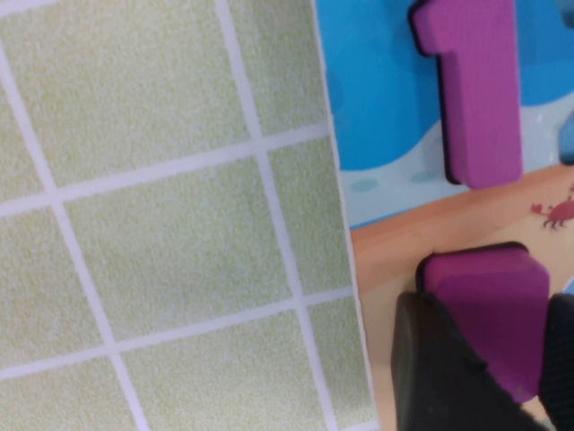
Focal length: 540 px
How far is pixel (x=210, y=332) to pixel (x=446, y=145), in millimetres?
73 mm.
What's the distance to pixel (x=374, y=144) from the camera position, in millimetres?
111 mm.
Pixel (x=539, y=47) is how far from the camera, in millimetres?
106 mm.
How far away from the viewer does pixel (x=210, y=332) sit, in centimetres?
13.8 cm.
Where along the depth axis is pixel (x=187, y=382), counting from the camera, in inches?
5.6 in.
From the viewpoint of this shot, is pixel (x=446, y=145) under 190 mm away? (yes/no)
Yes.
